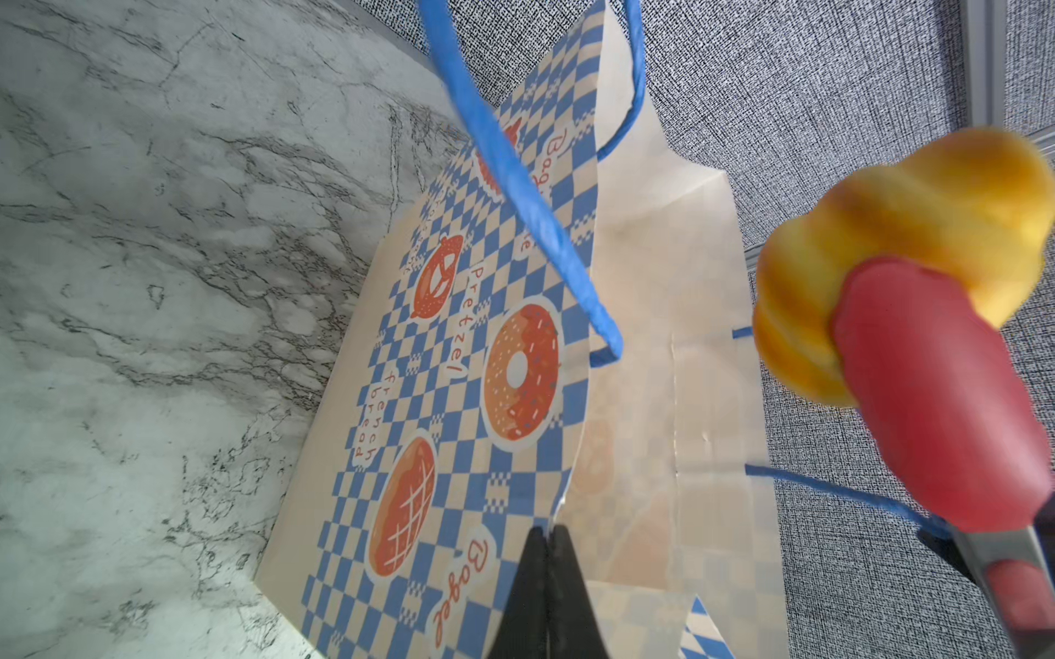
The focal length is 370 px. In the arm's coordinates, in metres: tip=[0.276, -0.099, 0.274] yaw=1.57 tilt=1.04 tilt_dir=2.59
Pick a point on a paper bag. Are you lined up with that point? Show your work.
Paper bag: pixel (463, 399)
Going straight down, the gripper lands at: (307, 498)
Gap right in the image: about -0.002 m
Gap up in the image: about 0.039 m
Image right, in the arm's axes = (cos(yaw), sin(yaw)) = (cos(1.57), sin(1.57)) = (0.001, 1.000)
Image up, in the arm's axes = (-sin(yaw), cos(yaw)) = (-1.000, 0.001)
Move = gap right * image right + gap up * image up = -0.002 * (0.001, 1.000) + 0.039 * (-1.000, 0.001) = (-0.039, -0.002) m
New position = tip + move = (0.276, -0.099) + (-0.039, -0.002) = (0.237, -0.101) m
Length of the move = sqrt((-0.039)^2 + (-0.002)^2) = 0.039 m
Lined up (within 0.02 m)? 0.039 >= 0.02, so no
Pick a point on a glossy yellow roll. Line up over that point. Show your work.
Glossy yellow roll: pixel (958, 209)
Going straight down, the gripper lands at: (307, 498)
Gap right in the image: about 0.048 m
Gap up in the image: about 0.068 m
Image right, in the arm's axes = (cos(yaw), sin(yaw)) = (cos(1.57), sin(1.57)) = (0.001, 1.000)
Image up, in the arm's axes = (-sin(yaw), cos(yaw)) = (-1.000, 0.001)
Move = gap right * image right + gap up * image up = 0.048 * (0.001, 1.000) + 0.068 * (-1.000, 0.001) = (-0.068, 0.048) m
New position = tip + move = (0.276, -0.099) + (-0.068, 0.048) = (0.208, -0.051) m
Length of the move = sqrt((-0.068)^2 + 0.048^2) = 0.083 m
Lined up before moving (within 0.02 m)? 0.083 >= 0.02, so no
